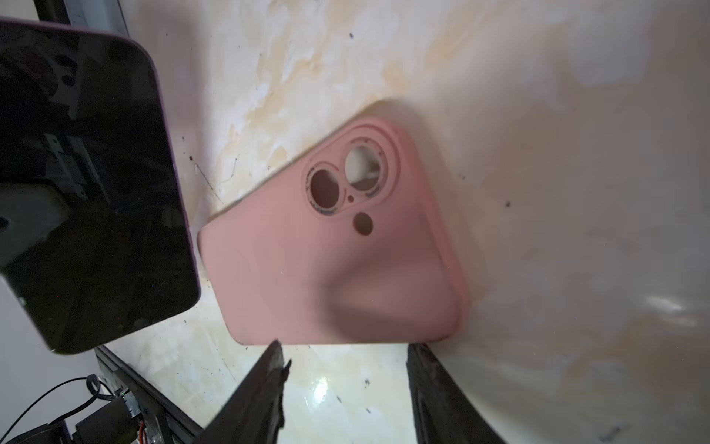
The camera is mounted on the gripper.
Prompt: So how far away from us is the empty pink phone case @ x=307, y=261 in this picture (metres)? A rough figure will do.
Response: ~0.11 m.

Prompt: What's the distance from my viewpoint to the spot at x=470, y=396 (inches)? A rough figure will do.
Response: ~4 in.

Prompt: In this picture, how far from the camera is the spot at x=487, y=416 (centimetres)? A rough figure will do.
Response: ~9 cm.

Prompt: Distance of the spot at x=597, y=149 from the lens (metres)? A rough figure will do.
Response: ~0.06 m.

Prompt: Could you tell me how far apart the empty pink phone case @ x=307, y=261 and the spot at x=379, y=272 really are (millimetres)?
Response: ~35 mm.

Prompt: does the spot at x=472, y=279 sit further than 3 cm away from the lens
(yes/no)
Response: Yes.

